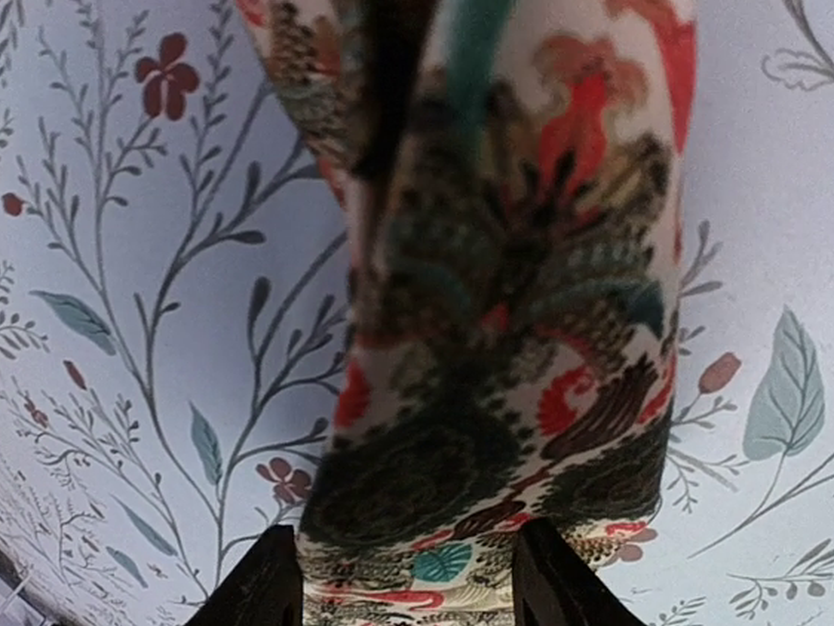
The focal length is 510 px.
1. How far are you from the fabric near (x=486, y=89)? Measure from the fingertips. [inches] Roughly is fine.
3
